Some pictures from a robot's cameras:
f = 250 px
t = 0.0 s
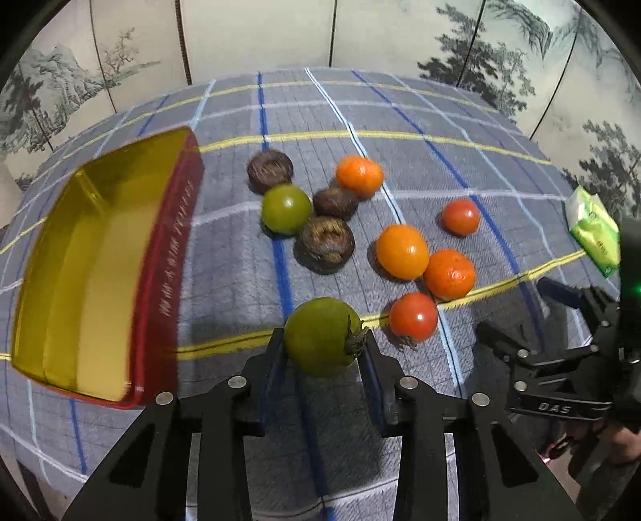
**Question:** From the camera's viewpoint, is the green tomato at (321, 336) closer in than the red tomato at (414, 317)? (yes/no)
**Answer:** yes

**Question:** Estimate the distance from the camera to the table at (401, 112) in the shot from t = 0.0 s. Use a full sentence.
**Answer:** Seen from the camera, the table at (401, 112) in the shot from t = 0.0 s lies at a depth of 0.315 m.

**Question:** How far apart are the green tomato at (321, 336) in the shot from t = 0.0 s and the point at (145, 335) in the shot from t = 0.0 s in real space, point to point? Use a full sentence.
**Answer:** Between the green tomato at (321, 336) in the shot from t = 0.0 s and the point at (145, 335) in the shot from t = 0.0 s, the distance is 0.091 m.

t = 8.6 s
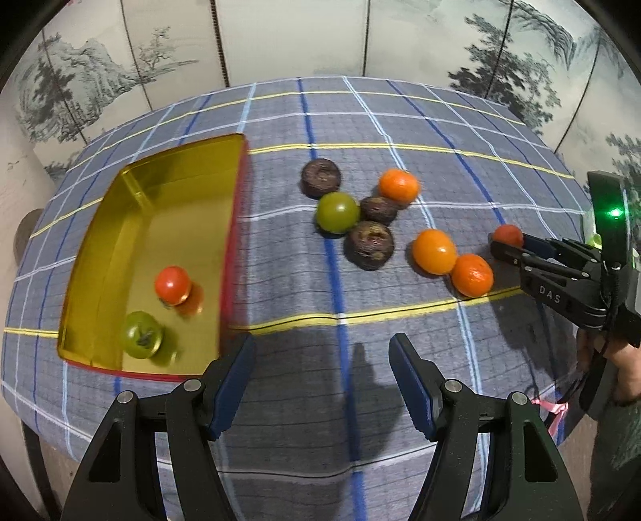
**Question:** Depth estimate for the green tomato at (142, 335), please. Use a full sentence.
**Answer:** The green tomato at (142, 335) has a depth from the camera of 0.140 m.

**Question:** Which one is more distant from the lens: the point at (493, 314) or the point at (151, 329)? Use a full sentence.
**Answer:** For the point at (493, 314) versus the point at (151, 329), the deeper object is the point at (493, 314).

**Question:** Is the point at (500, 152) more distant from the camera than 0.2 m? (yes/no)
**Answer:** yes

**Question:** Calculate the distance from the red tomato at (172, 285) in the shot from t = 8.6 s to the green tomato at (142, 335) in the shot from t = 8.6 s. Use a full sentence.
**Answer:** The real-world distance between the red tomato at (172, 285) in the shot from t = 8.6 s and the green tomato at (142, 335) in the shot from t = 8.6 s is approximately 0.046 m.

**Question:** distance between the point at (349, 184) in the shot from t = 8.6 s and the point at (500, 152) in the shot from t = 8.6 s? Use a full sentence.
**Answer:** The point at (349, 184) in the shot from t = 8.6 s and the point at (500, 152) in the shot from t = 8.6 s sit about 0.315 m from each other.

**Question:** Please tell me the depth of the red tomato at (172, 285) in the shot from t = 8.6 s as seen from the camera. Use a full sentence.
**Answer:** The depth of the red tomato at (172, 285) in the shot from t = 8.6 s is 0.164 m.

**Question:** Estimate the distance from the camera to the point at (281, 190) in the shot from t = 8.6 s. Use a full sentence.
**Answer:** Relative to the camera, the point at (281, 190) in the shot from t = 8.6 s sits at a depth of 0.244 m.

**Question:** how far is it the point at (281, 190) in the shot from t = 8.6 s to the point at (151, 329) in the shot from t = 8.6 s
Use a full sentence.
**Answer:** From the point at (281, 190) in the shot from t = 8.6 s to the point at (151, 329) in the shot from t = 8.6 s it is 0.181 m.

